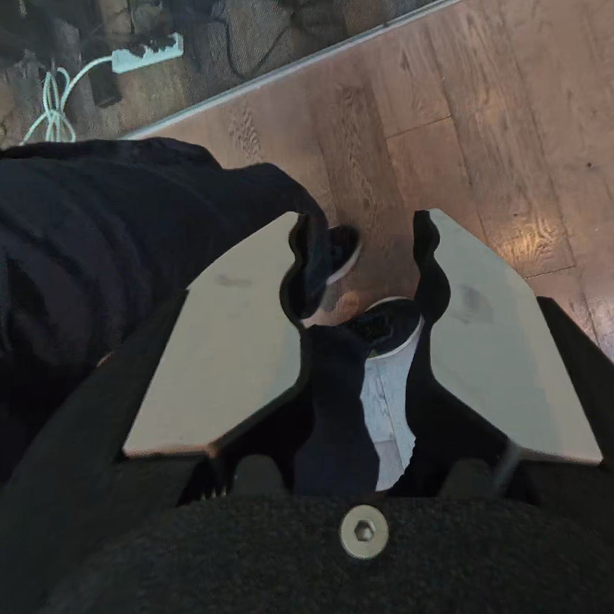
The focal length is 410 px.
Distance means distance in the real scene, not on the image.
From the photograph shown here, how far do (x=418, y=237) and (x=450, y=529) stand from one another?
8.3 centimetres

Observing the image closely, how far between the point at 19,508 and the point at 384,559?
1.91 inches

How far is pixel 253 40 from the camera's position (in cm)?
104.8

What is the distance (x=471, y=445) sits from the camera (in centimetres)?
6.7

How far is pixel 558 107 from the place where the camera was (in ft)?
2.53

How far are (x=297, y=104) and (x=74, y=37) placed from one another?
79.8cm

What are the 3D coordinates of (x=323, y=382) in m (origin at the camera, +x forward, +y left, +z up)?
(0.388, -0.020, -0.063)

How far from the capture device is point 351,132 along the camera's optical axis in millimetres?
972

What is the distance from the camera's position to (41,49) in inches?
51.67

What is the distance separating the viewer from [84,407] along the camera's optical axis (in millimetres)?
77

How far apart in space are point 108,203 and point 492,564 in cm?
30.0

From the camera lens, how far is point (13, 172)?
27.6cm

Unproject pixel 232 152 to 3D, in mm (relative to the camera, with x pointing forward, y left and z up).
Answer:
(1117, 193, 435)

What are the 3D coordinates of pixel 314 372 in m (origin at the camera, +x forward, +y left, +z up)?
(0.383, -0.012, -0.053)

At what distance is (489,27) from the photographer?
801 mm

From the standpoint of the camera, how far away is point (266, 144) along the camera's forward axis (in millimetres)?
1072
